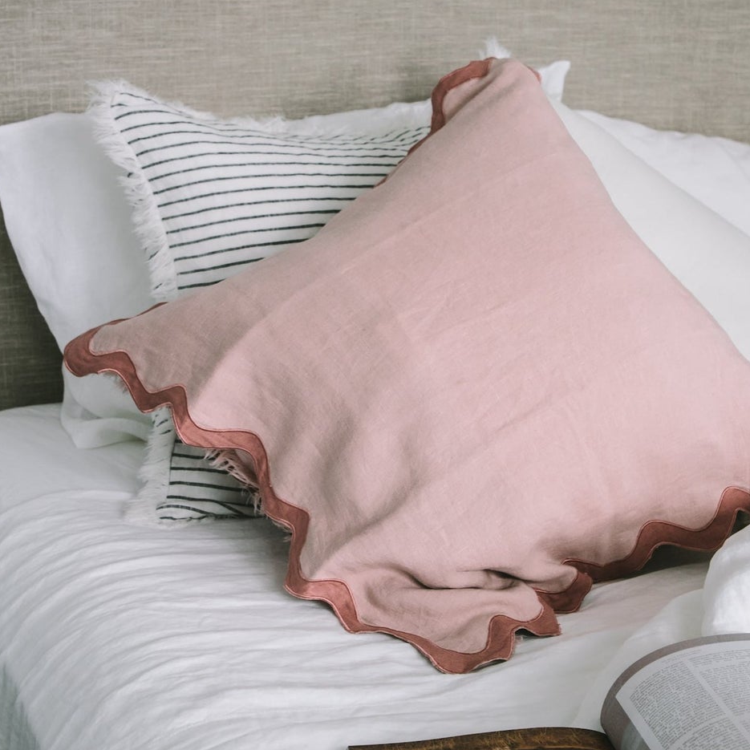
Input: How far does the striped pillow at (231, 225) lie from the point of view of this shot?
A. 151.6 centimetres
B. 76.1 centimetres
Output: A
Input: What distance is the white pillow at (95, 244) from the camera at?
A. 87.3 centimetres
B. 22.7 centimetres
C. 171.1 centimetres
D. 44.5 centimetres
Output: C
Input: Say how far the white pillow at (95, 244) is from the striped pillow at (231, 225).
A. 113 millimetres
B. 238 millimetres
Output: B
